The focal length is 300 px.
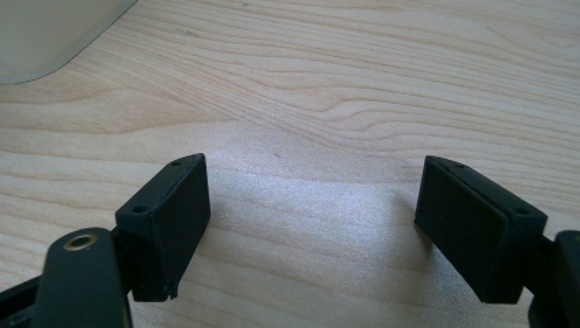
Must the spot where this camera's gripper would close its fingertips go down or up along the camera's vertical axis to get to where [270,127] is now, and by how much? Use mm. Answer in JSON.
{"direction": "up", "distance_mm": 23}

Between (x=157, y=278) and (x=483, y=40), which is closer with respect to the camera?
(x=157, y=278)

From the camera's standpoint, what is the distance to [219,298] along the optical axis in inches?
3.65

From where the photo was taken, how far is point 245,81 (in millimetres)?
134

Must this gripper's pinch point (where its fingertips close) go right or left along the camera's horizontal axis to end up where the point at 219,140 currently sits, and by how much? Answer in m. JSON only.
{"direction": "left", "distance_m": 0.037}

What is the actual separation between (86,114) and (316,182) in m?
0.100

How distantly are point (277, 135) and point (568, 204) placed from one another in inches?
4.42

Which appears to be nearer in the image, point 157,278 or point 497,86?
point 157,278

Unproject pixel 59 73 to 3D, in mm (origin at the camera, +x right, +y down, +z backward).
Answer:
(-104, -42, -134)

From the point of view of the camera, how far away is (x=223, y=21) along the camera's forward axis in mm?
152

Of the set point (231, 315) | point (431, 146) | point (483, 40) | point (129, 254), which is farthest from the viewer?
point (483, 40)

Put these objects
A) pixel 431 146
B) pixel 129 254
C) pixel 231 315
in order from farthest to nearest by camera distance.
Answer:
1. pixel 431 146
2. pixel 231 315
3. pixel 129 254

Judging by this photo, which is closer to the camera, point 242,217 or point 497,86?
point 242,217

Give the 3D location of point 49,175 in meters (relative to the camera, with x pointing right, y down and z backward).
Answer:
(-0.090, 0.004, -0.111)

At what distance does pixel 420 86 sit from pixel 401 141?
0.107ft

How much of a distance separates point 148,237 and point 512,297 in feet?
0.268

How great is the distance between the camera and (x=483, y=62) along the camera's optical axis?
14.2cm

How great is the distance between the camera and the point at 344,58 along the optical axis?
141mm

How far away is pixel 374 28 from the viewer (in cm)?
15.2

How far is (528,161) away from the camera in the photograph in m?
0.118

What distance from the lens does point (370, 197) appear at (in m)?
0.109

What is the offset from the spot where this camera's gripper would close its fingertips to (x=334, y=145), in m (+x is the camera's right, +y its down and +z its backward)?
(0.009, -0.016, -0.007)

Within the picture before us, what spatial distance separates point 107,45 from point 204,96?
6.0 centimetres

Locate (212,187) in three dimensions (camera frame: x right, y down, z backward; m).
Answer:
(-0.028, 0.009, -0.109)

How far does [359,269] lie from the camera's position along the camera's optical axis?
0.319ft

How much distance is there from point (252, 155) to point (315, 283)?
0.052 m

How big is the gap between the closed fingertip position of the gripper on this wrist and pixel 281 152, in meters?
0.018
